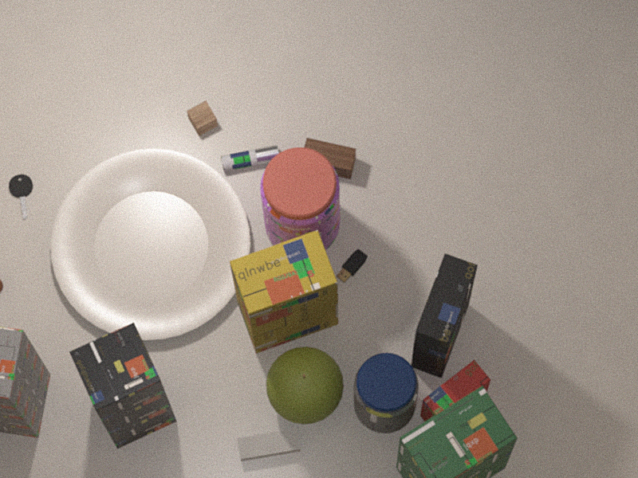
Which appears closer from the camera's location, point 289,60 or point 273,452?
point 273,452

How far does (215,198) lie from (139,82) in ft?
0.56

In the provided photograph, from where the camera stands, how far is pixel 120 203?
7.561ft

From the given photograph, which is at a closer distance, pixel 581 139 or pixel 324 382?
pixel 324 382

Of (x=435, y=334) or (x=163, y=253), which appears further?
(x=163, y=253)

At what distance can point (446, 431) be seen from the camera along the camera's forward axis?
6.749ft

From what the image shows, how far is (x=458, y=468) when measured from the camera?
2.05m

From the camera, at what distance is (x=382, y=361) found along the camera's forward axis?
2.14 metres

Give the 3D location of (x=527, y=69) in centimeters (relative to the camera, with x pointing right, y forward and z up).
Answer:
(23.9, 234.9, 19.4)

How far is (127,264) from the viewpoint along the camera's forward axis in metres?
2.28

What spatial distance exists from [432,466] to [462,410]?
0.07 metres

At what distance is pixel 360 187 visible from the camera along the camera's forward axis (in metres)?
2.31

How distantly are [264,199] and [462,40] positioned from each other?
0.35 meters

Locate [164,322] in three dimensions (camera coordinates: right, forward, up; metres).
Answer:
(-0.170, 2.256, -0.092)

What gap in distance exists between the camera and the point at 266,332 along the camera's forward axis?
2.19 metres

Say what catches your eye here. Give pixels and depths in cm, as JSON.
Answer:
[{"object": "box", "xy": [124, 385], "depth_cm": 204.2}, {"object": "battery", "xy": [249, 158], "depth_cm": 230.3}]

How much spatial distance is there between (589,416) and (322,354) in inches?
11.87

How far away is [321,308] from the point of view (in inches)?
85.59
